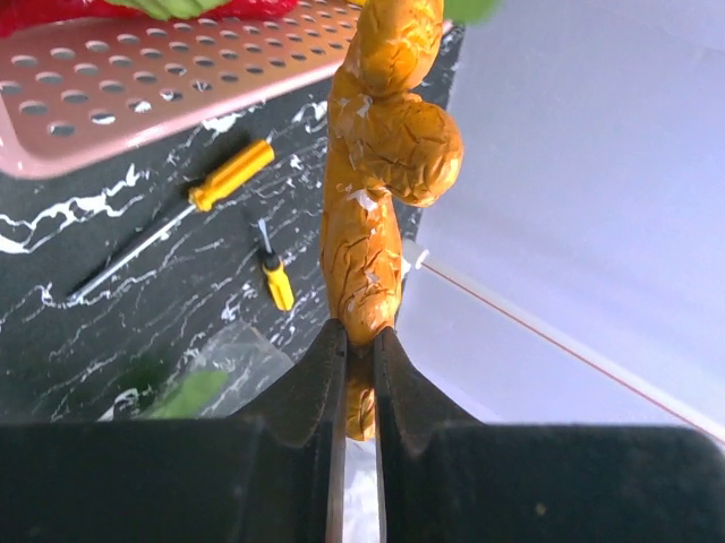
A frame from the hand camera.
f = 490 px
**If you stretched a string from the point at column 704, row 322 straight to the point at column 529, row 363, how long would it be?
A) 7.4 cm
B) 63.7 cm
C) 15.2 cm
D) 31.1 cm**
D) 31.1 cm

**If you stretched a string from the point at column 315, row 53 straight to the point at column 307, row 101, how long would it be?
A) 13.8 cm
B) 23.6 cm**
A) 13.8 cm

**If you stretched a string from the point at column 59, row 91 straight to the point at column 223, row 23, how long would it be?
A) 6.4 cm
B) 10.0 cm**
B) 10.0 cm

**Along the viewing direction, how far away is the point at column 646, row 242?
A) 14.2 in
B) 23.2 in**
B) 23.2 in

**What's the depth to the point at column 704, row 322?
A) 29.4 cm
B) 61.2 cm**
B) 61.2 cm

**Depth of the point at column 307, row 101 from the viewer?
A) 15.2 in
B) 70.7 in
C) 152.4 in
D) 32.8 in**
A) 15.2 in

